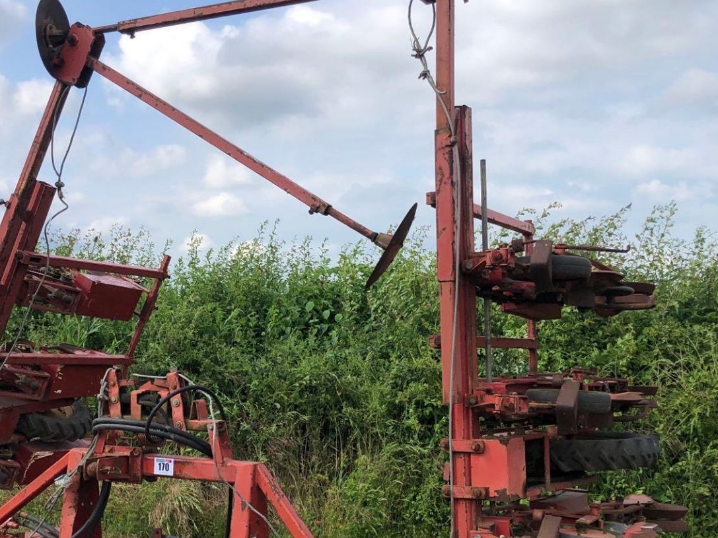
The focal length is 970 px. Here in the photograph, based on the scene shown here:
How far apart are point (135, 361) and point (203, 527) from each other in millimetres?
1805

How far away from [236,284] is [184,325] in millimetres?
772

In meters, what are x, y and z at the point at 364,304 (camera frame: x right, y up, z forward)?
(0.05, -0.35, 9.53)

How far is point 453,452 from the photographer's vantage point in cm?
431

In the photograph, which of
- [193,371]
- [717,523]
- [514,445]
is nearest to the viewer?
[514,445]

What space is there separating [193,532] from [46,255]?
3.72 m

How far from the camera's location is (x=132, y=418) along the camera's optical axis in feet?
16.1

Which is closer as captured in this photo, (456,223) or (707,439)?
(456,223)

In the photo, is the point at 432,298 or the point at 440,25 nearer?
the point at 440,25

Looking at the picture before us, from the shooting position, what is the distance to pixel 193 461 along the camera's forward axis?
477 cm

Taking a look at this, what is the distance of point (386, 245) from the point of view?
4.78 metres

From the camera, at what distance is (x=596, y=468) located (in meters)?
4.46

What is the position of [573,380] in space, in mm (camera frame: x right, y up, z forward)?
(935, -494, 4334)

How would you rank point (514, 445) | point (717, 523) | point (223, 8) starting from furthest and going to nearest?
point (717, 523), point (223, 8), point (514, 445)

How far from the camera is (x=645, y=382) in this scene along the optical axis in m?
7.90

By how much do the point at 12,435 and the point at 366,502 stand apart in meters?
3.26

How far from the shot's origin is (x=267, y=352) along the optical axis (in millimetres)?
9438

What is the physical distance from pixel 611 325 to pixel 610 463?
3.91 metres

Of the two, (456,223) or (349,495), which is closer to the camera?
(456,223)

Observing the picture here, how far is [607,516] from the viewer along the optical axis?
4475 millimetres

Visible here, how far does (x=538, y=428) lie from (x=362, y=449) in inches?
156

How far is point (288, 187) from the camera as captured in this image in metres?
5.00

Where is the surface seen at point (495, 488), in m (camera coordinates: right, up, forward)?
(0.59, -0.95, 4.18)
